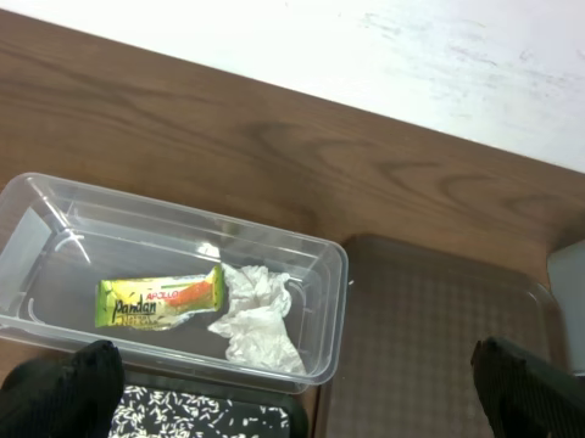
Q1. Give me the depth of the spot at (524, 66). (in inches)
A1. 20.3 in.

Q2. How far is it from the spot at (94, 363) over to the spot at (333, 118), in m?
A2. 0.566 m.

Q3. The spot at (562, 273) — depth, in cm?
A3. 52.8 cm.

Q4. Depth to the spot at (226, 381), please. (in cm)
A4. 40.5 cm.

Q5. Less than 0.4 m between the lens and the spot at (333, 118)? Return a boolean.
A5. False

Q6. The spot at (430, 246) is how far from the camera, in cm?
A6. 53.3 cm.

